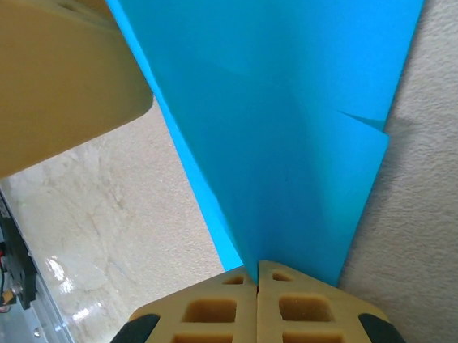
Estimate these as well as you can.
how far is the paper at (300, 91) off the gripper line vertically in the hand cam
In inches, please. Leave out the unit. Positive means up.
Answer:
2.1
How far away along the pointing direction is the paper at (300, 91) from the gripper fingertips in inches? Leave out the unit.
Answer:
0.4
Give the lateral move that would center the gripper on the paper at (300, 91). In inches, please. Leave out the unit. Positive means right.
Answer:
0.4
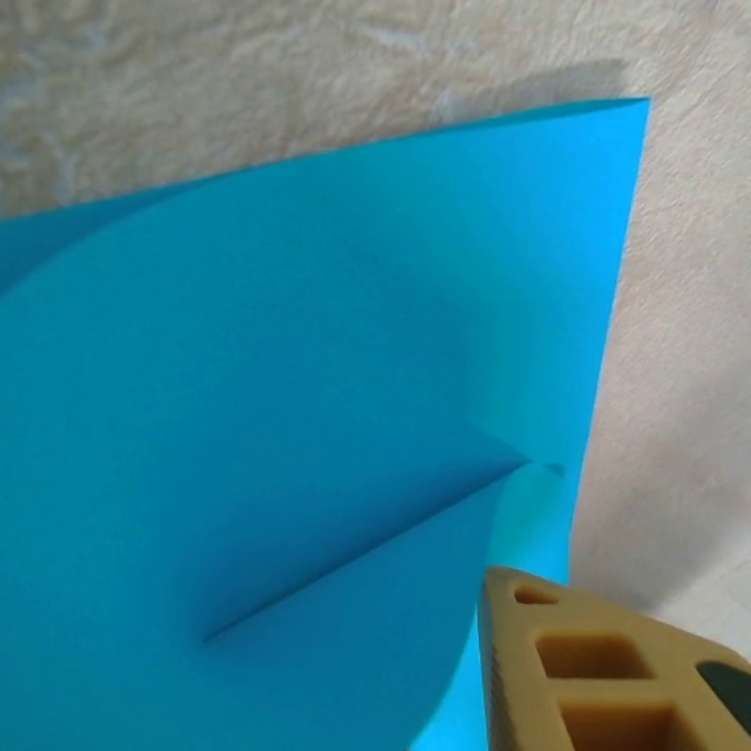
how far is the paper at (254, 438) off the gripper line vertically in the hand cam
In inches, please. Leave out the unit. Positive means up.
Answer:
1.6
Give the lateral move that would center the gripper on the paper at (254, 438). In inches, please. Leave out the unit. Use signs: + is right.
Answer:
-0.7
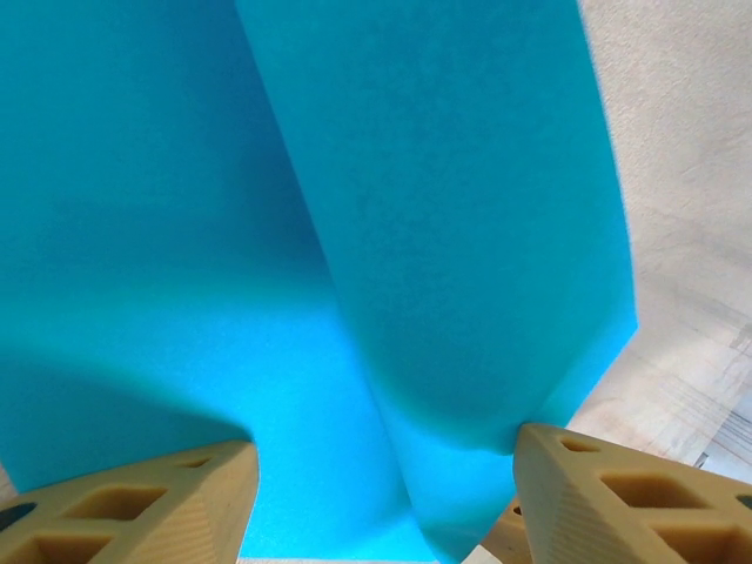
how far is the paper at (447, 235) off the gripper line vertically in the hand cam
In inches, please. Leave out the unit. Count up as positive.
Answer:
1.8
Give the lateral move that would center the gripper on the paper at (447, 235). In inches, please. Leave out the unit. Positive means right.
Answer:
0.5
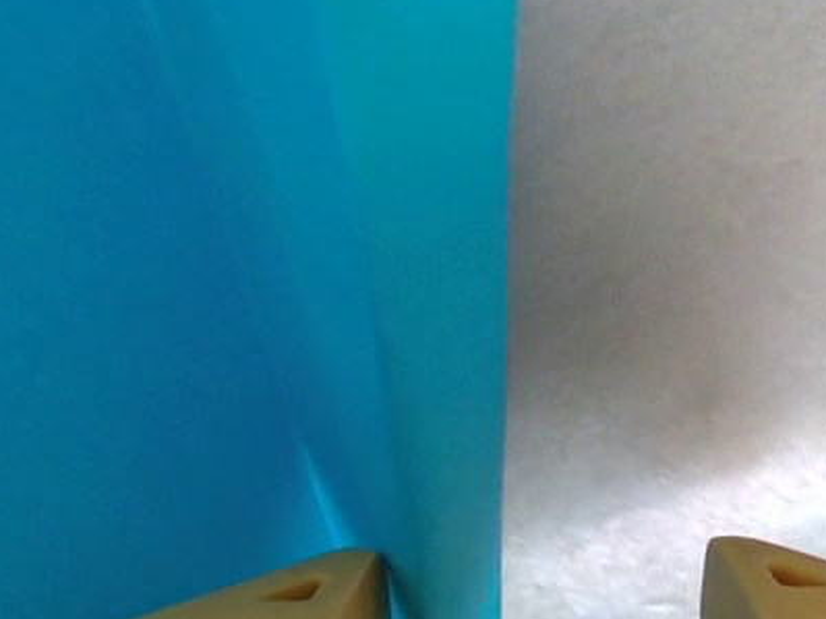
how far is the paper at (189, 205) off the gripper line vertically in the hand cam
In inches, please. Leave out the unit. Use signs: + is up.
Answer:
1.3
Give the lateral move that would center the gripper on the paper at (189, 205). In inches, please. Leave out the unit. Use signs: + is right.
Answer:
-1.9
